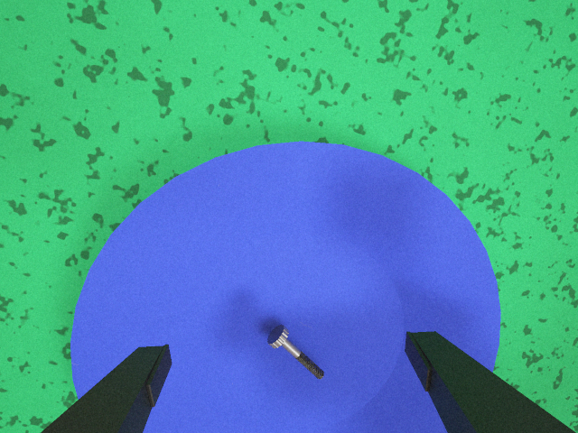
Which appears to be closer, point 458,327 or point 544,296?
point 458,327

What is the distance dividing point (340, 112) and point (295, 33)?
0.048 metres

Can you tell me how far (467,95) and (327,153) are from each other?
0.099m

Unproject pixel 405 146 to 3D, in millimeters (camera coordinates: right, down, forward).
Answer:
(70, -42, 201)

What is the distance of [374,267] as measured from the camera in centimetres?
21.1

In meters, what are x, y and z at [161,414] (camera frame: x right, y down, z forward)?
(-0.080, 0.124, 0.208)

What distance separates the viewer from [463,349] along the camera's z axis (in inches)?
8.53

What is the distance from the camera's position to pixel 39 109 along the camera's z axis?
17.4 centimetres

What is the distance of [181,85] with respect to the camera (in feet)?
0.587

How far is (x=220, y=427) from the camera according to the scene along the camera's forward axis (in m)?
0.222

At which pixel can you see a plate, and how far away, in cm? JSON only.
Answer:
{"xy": [299, 270], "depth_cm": 20.6}

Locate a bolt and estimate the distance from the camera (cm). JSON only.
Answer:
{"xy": [281, 339], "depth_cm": 19.9}

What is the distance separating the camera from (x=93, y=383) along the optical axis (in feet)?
0.614

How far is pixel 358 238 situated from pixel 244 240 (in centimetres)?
6.9

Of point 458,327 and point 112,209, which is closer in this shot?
point 112,209

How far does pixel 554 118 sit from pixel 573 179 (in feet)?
0.143

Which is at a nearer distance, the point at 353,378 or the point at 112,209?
the point at 112,209

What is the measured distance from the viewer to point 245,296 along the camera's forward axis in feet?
0.674

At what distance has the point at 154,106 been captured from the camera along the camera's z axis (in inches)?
7.08
